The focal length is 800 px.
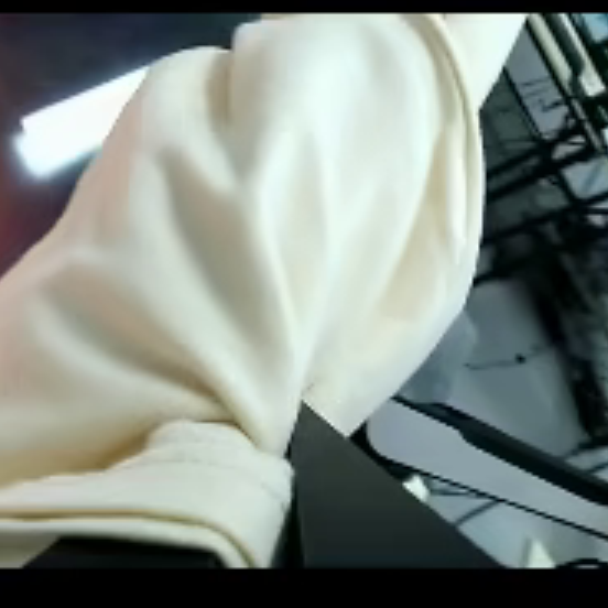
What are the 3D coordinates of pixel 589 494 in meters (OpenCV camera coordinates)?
(0.282, 0.188, 0.800)

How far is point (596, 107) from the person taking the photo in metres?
2.368

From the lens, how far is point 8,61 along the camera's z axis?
0.667 metres

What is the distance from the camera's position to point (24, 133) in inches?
25.95

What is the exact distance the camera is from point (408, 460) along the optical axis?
2.164 feet

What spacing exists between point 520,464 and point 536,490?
0.036 metres

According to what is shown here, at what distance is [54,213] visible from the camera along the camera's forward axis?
663mm

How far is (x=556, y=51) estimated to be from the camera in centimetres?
232.6

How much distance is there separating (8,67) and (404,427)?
1.478 feet

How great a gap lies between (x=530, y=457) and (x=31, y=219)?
0.494 metres

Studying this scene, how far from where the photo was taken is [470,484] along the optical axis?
0.700 meters

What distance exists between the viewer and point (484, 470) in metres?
0.705

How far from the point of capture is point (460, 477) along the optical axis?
2.272 feet

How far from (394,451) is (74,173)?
0.364 metres

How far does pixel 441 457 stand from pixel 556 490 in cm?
16.3

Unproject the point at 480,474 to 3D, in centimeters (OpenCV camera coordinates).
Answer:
(15.4, 14.9, 70.3)

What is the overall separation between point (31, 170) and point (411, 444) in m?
0.389

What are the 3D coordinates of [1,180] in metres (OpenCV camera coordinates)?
(-0.244, -0.100, 0.629)
